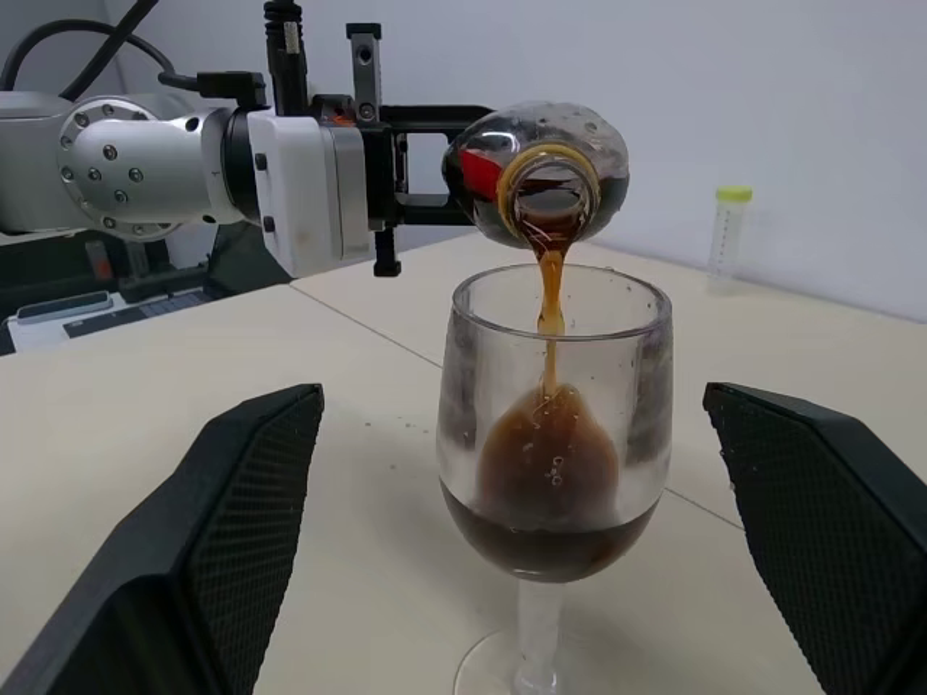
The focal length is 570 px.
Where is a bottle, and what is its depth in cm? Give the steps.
Position in the image: (536, 173)
Edges: (474, 224), (607, 124)
Size in the image = √((607 − 474)² + (224 − 124)²) = 166 px
Actual size ≈ 4.9 cm
Depth = focal length × actual size / size in the image = 570 × 4.9 / 166 = 16.8 cm
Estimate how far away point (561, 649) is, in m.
0.242
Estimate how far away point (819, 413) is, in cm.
7.9
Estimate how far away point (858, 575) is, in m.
0.065
